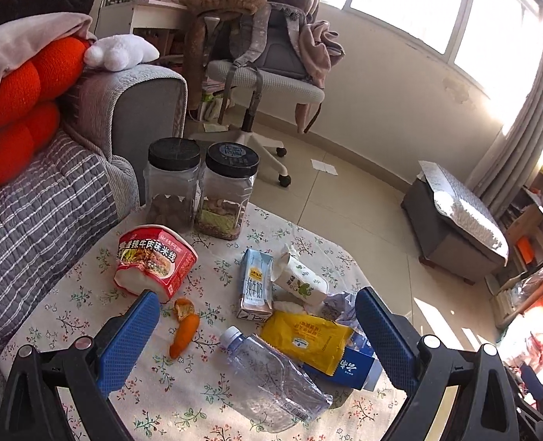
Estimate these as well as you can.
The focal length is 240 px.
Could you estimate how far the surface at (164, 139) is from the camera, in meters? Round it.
Roughly 0.39 meters

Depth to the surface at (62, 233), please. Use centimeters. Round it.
Roughly 28 centimeters

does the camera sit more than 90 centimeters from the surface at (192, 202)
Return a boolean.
False

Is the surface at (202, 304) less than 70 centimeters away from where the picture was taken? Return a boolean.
True

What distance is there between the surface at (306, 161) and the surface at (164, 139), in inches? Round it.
Roughly 47 inches

